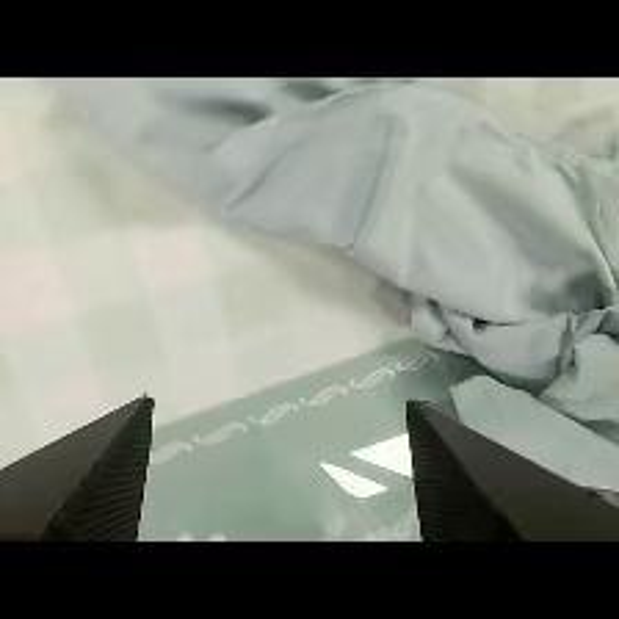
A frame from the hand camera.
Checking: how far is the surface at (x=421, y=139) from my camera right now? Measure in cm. 41.2 cm
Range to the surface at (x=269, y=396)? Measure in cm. 40.6 cm
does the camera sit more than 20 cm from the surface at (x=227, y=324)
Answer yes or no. yes
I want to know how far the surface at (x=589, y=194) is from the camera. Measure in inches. 18.3 in
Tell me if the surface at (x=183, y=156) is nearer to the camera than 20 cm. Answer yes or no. no
